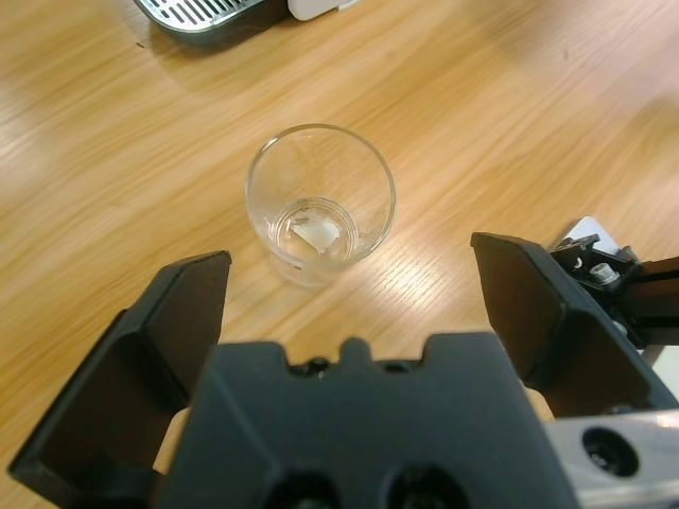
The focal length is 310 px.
> Distance, point (38, 315) to point (517, 336), in cm? Answer in a sentence.
I get 25.9 centimeters.
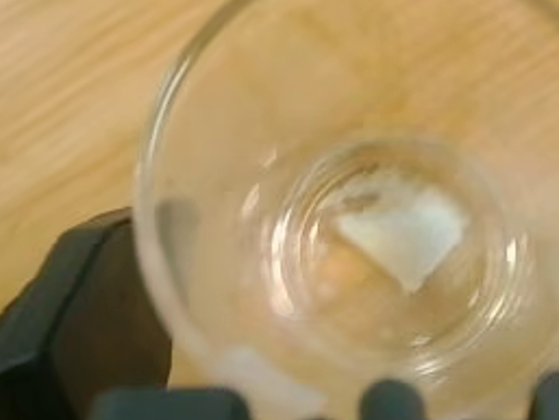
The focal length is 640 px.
> Distance, point (9, 212) to point (75, 109), in cm? Answer in a sentence.
I get 3.4 centimeters.
